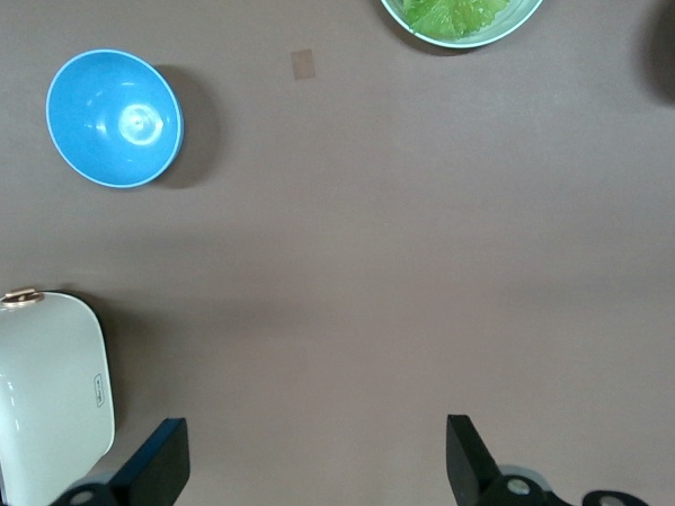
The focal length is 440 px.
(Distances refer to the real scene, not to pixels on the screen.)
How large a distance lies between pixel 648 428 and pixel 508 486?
0.64 m

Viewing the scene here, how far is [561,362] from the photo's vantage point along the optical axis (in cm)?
55.7

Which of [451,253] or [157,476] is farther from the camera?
[451,253]

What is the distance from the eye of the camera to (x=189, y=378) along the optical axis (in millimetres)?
564

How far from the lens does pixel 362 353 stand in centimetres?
55.5

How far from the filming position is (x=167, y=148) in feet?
1.58

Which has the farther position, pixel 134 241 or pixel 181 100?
pixel 134 241

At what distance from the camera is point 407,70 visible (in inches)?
19.01

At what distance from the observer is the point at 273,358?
0.56 meters

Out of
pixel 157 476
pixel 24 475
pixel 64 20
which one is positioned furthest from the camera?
pixel 64 20

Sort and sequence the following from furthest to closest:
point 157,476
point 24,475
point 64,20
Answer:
point 64,20, point 24,475, point 157,476

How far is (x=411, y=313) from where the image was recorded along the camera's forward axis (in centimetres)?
54.4

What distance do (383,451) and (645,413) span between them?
0.36 meters

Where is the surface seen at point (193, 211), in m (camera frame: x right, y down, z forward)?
(-0.170, -0.049, 0.518)

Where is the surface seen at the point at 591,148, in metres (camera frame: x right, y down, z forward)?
(0.295, -0.122, 0.499)

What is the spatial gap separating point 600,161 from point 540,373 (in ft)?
0.90

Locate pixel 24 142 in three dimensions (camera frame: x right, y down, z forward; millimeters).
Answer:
(-356, -126, 502)

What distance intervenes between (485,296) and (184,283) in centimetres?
37.1

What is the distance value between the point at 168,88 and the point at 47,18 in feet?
0.57

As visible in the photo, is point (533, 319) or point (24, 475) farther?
point (533, 319)

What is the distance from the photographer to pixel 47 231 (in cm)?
52.4

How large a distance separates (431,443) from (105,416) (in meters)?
0.42

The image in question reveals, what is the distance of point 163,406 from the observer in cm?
57.3
